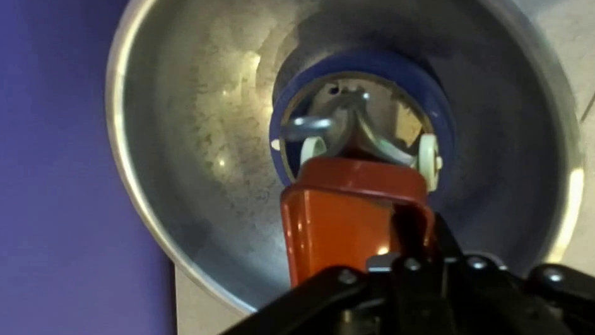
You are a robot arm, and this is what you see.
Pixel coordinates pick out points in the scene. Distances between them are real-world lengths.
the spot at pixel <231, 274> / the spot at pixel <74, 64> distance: 138mm
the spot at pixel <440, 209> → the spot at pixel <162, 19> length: 165mm
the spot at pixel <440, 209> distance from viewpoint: 248mm
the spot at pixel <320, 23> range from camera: 238mm
